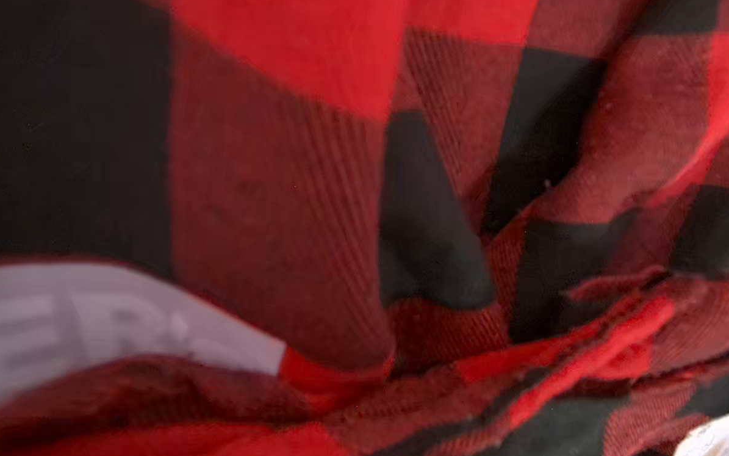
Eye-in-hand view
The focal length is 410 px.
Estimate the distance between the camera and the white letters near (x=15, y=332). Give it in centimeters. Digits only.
6.6
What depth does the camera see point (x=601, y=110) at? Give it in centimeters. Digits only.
7.3
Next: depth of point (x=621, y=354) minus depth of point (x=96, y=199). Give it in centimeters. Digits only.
2.6
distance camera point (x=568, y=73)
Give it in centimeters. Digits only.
7.0
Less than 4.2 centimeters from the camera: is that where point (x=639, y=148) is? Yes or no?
no
